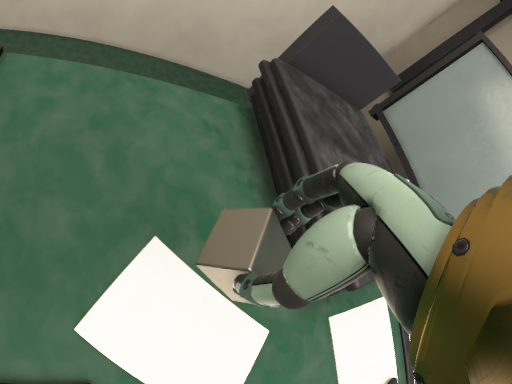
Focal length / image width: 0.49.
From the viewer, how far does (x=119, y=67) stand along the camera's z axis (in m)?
1.272

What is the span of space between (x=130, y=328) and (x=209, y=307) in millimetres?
109

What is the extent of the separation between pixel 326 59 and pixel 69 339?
655mm

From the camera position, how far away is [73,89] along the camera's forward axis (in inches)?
11.80

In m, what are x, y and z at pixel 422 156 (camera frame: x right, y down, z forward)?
(0.896, -0.191, 1.124)

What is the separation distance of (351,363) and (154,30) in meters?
1.898

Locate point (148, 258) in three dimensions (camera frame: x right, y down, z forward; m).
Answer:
(-0.134, 0.083, 0.282)

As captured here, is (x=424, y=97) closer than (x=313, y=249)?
No

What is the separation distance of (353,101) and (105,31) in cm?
158.1

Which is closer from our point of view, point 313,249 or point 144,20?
point 313,249

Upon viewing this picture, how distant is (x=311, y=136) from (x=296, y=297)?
1.058 ft

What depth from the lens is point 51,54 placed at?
972mm

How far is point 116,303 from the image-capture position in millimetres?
233

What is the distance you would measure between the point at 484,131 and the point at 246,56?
1.668 meters

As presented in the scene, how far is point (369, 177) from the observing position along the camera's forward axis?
8.7cm

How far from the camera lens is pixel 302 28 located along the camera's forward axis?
1.547 meters

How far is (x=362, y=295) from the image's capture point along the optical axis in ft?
1.733

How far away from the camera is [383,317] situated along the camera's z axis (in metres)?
0.544

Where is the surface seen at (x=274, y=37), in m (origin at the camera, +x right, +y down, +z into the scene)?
(0.137, -1.142, 1.594)

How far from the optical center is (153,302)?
26.1cm

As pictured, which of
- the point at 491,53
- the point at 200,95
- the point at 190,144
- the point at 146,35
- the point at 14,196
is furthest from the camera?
the point at 146,35

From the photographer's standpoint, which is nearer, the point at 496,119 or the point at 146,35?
the point at 496,119

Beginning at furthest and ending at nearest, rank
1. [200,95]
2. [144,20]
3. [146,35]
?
[146,35]
[144,20]
[200,95]
